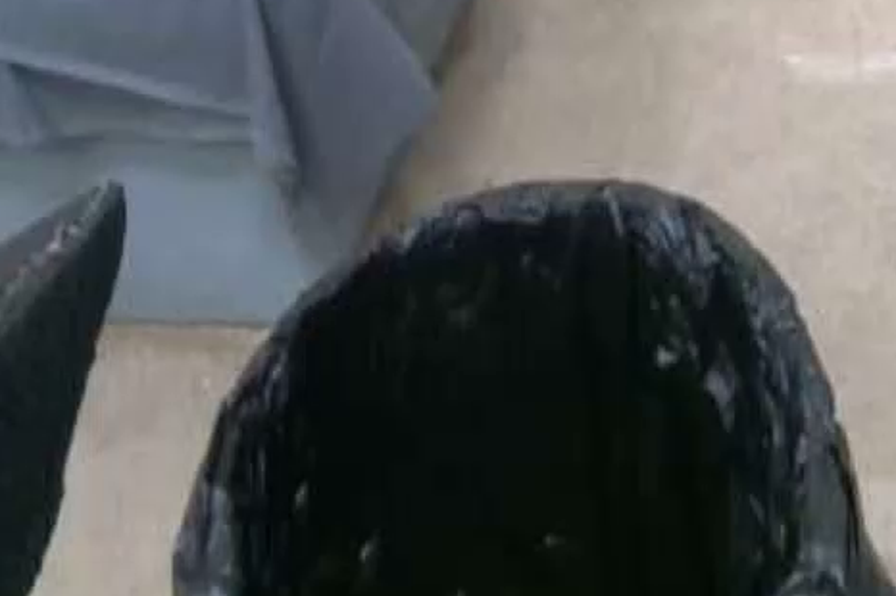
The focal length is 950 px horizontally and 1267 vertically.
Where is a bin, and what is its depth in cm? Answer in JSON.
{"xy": [527, 502], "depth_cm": 52.6}
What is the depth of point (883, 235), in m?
0.74
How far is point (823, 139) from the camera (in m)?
0.83
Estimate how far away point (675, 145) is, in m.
0.88
